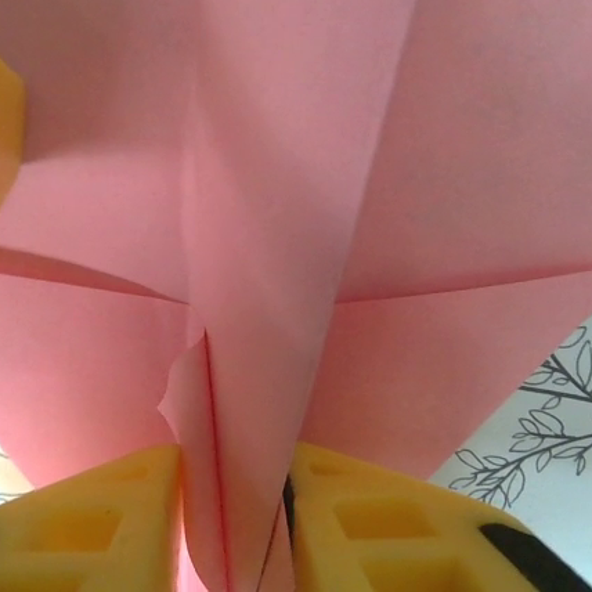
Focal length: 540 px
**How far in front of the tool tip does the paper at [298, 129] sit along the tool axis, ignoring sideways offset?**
Roughly 0.5 in.

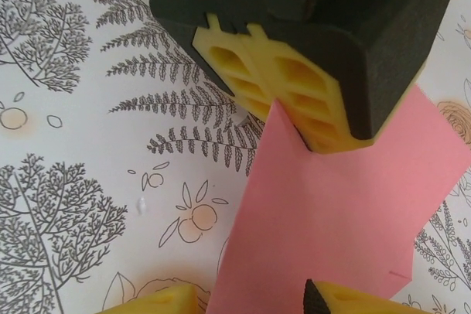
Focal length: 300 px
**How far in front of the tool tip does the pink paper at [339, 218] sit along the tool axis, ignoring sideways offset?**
Roughly 1.5 in.

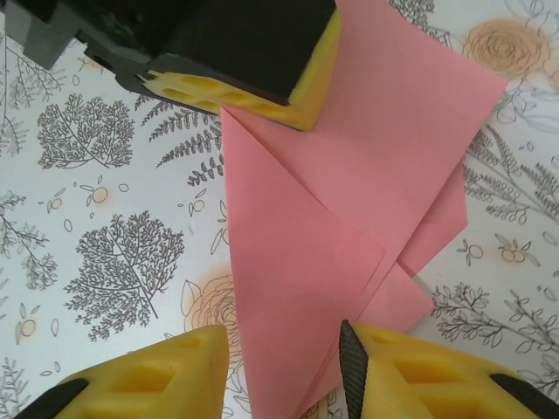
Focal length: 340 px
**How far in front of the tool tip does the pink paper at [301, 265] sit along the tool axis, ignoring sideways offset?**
Roughly 1.7 in.

